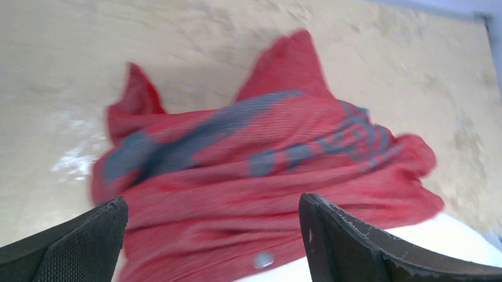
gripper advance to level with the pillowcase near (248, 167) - 9 centimetres
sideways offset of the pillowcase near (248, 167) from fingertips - right 2 centimetres
